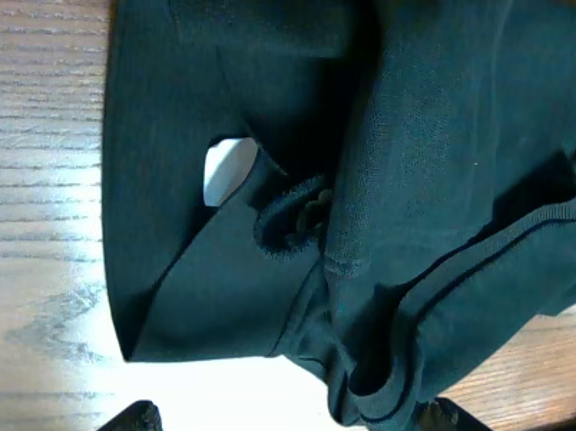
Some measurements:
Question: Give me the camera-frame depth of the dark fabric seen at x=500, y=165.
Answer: Estimated at 8.9 inches.

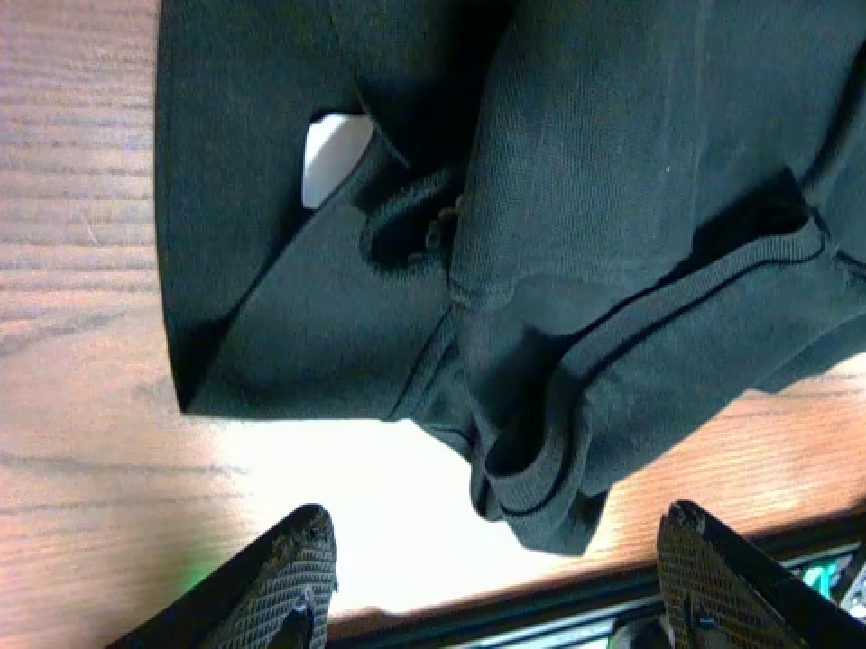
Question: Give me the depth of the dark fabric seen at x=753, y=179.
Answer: Estimated at 8.8 inches.

